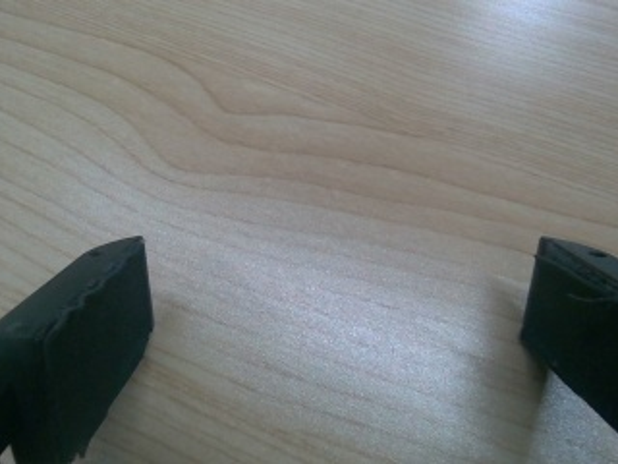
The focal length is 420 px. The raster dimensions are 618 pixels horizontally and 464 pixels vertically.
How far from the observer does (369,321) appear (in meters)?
0.099

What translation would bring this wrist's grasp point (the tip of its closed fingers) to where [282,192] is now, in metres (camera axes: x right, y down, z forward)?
(-0.014, -0.019, 0.004)

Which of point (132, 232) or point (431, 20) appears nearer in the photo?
point (132, 232)

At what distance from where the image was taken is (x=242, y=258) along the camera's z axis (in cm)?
10.7

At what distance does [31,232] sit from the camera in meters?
0.109

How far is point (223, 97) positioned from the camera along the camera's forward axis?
0.434 ft

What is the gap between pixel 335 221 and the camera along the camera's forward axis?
112 millimetres

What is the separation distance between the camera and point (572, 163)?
122 millimetres

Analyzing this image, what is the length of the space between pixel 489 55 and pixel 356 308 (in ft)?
0.333

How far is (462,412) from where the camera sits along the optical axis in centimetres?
9.0

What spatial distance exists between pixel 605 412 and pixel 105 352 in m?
0.084

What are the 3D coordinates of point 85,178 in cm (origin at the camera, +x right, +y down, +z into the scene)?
(-6.4, -1.5, 11.7)

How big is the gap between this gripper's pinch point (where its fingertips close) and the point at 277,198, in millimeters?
24

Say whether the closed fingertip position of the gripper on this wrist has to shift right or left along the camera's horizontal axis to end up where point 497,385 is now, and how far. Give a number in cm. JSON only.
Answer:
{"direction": "right", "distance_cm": 3.5}

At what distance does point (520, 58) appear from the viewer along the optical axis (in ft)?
0.465

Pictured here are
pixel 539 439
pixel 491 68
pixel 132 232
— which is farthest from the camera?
pixel 491 68

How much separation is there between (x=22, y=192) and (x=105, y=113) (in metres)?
0.034

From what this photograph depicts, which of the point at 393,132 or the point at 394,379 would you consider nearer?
the point at 394,379

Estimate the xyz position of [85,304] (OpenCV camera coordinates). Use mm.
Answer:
(-34, 11, 63)

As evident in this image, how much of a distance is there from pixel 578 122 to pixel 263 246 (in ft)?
0.338

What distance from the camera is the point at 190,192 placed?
0.116 meters

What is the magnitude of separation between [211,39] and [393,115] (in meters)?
0.069

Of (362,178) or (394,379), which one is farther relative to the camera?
(362,178)

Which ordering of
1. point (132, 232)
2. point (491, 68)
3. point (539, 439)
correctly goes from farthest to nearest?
point (491, 68) → point (132, 232) → point (539, 439)

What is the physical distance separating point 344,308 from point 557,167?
0.247 ft

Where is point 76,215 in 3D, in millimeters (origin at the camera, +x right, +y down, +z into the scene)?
(-63, -4, 112)

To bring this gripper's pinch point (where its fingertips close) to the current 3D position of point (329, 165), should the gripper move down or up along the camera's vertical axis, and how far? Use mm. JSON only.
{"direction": "up", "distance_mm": 28}
